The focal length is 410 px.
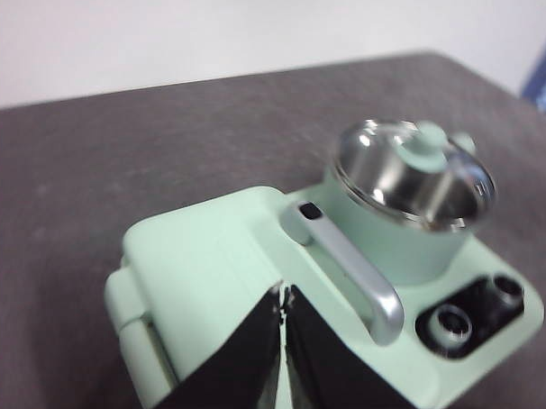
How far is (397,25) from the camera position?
3.046 ft

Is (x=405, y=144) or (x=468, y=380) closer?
(x=468, y=380)

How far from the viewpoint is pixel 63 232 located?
457mm

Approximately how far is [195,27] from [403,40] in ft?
1.745

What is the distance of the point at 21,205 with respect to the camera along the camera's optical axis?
47.7 cm

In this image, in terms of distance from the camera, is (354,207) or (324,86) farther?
(324,86)

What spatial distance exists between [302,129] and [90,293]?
41.5cm

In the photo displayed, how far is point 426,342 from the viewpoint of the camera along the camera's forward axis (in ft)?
1.143

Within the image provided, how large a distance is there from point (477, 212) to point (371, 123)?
12.9cm

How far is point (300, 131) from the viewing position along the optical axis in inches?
26.63

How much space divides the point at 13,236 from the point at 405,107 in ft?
2.216

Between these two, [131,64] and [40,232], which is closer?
[40,232]

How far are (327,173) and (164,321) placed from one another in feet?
0.641

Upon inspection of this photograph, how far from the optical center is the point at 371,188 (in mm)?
383

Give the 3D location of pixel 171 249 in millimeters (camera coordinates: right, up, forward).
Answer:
(-86, -39, 351)

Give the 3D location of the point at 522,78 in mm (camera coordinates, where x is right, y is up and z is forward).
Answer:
(887, 448, 1440)

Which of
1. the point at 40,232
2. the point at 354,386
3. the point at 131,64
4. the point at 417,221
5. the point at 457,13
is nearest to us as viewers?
the point at 354,386

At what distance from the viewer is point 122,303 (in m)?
0.323

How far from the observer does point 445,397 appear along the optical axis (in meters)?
0.319

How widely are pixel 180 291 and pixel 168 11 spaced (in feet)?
1.629

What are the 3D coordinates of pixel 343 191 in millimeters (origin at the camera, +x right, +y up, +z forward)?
(62, 11, 357)

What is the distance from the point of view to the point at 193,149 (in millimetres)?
599

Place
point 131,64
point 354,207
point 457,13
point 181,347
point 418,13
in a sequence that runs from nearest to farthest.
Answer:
point 181,347, point 354,207, point 131,64, point 418,13, point 457,13
